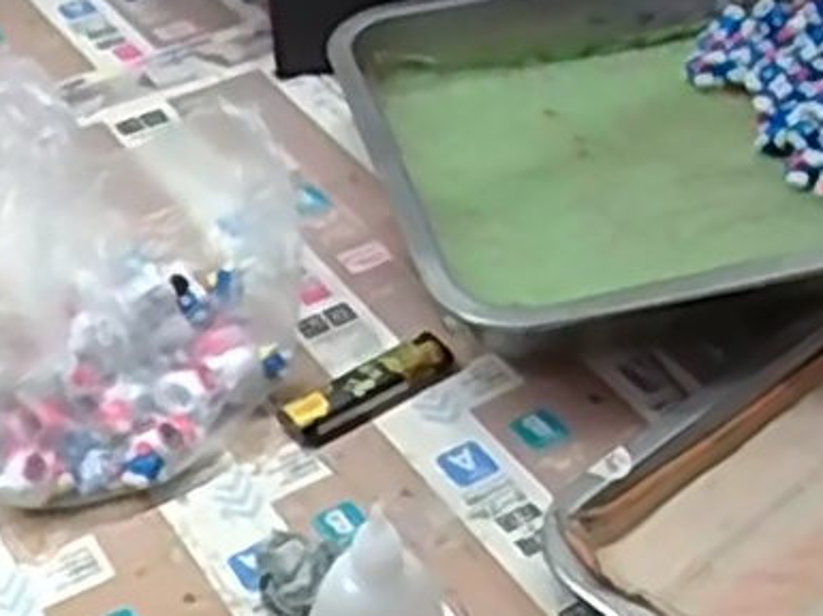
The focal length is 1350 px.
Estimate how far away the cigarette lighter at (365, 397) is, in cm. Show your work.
Opposite edges: (287, 432), (451, 349)
Actual size ≈ 7.8 cm
Size in pixels = sqrt((451 - 287)^2 + (432 - 349)^2) = 184 px
Distance = focal length * actual size / size in pixels = 1350 * 7.8 / 184 = 57.2 cm
